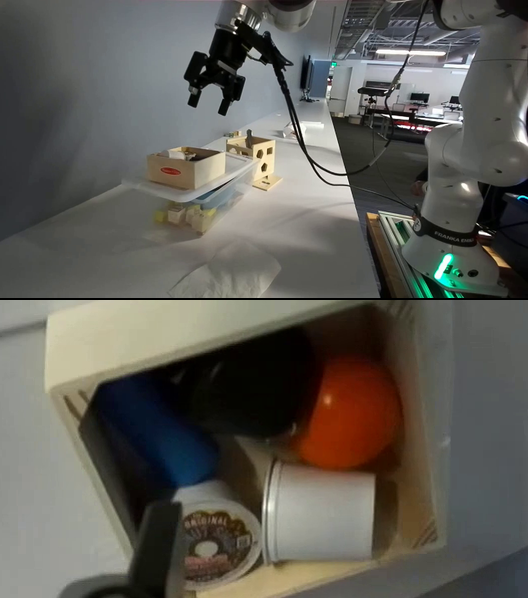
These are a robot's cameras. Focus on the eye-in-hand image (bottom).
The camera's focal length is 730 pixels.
### Distance of the orange-red ball at <347, 413> from the lens?
11.9 inches

### Please report the distance between the lens and the point at <427, 391>.
11.5 inches

### What's the z-distance of the white cup at <323, 513> from the camera?
12.0 inches

### Kindly provide the distance between the printed lid at <218, 544> and the orange-red ball at <347, 413>.
3.1 inches

### What's the depth of the printed lid at <218, 544> in this frame?
12.4 inches

### How far back from the lens is the point at <362, 407>?
11.9 inches

### The point at <72, 463> and the point at <463, 413>: which of them is farther from the lens?
The point at <463, 413>

### Has the point at <197, 582> got more than 8 inches of space between it and the camera?
Yes

